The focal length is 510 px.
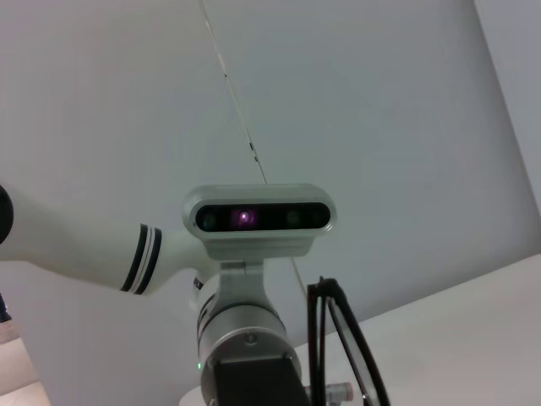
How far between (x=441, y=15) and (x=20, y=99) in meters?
0.58

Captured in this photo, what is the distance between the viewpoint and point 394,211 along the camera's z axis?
2.537ft

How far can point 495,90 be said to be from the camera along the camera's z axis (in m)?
0.78

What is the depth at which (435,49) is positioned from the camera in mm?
748

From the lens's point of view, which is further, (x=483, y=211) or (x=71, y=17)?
(x=483, y=211)

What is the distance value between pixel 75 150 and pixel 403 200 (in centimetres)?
47.0

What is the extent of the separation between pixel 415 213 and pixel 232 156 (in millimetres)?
291

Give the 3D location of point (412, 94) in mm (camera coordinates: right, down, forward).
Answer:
(198, -161, 751)

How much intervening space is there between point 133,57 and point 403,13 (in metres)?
0.38

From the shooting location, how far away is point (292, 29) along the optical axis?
70.6cm

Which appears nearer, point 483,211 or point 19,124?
point 19,124

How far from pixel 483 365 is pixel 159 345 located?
42.7 cm

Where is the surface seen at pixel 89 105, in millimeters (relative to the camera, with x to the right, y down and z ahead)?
(-245, -130, 675)

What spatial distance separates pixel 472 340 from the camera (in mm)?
621

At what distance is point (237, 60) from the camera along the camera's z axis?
0.70 m

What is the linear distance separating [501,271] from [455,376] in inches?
11.95

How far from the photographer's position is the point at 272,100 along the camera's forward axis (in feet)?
2.35

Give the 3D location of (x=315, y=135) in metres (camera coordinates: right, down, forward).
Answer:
(0.057, -0.099, 0.733)

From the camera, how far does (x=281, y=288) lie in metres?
0.76

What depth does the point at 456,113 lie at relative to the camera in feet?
2.52
